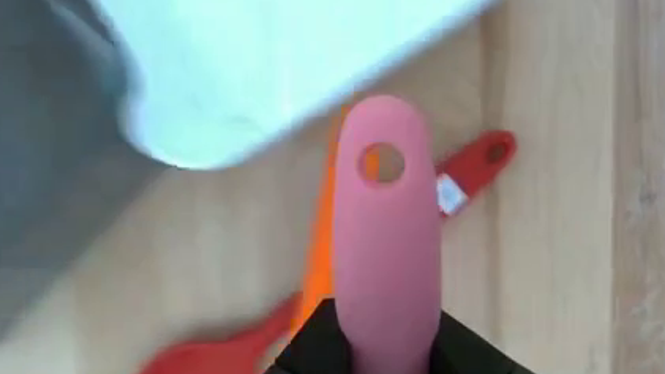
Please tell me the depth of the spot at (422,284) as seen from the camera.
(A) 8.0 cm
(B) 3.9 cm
A
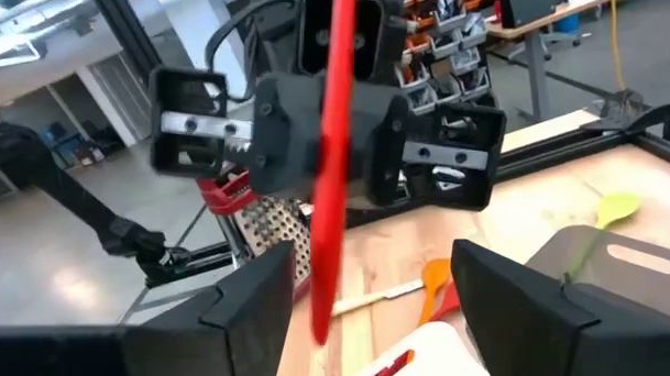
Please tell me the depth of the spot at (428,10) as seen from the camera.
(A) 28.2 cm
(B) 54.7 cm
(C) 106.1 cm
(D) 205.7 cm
D
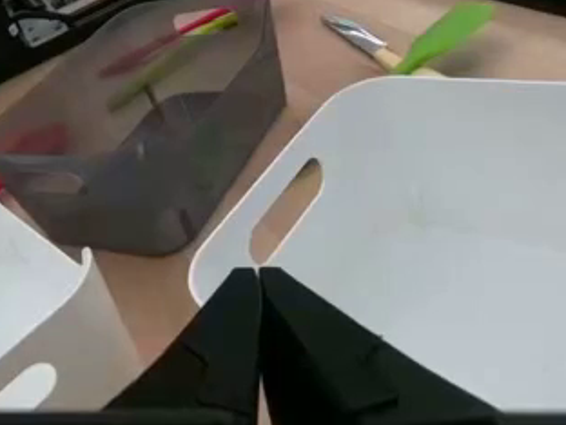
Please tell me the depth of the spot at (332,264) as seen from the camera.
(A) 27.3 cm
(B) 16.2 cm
A
